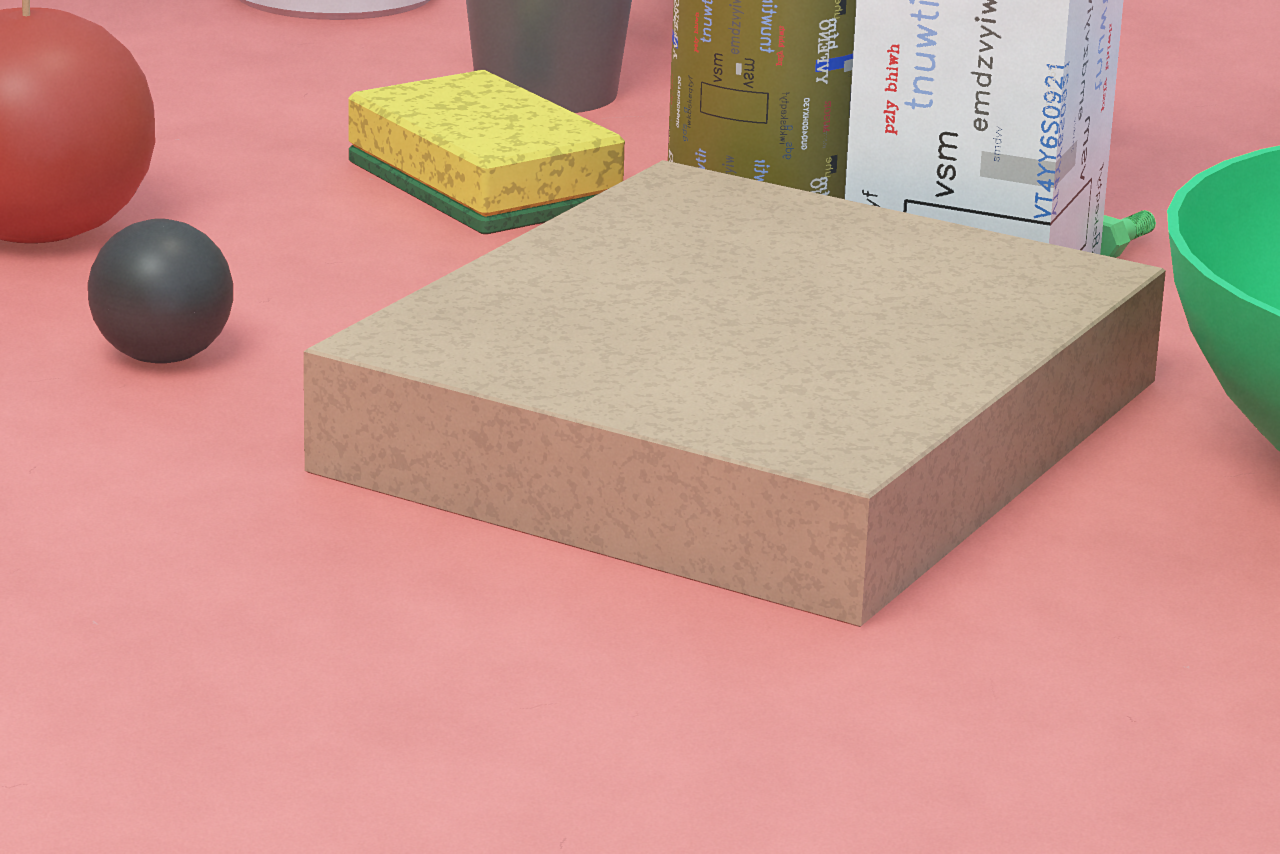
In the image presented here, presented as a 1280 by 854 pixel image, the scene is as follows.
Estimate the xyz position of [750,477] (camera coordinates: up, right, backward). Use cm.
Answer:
(-1.3, 2.8, -85.1)

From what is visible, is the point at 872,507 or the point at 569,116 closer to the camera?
the point at 872,507

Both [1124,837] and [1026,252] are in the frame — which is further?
[1026,252]

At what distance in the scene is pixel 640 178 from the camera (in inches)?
41.40

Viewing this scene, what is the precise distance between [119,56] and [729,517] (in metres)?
0.316

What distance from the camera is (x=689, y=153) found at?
3.580 ft

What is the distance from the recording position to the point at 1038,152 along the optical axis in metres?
1.025

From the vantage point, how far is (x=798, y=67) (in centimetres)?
106.7

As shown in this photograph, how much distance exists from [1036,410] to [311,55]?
0.452m

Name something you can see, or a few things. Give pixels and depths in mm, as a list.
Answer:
- ball [160, 291]: 970 mm
- box [738, 384]: 899 mm

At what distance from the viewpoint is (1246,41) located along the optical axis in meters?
1.343

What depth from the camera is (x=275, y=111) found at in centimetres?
122.1

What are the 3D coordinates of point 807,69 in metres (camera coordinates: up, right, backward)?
(0.114, 0.053, -1.068)

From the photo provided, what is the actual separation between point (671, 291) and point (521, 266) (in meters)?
0.047

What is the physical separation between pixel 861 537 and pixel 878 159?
23.5 centimetres

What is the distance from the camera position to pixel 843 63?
1074mm

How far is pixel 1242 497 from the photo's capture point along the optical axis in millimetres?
932

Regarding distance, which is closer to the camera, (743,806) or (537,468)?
(743,806)
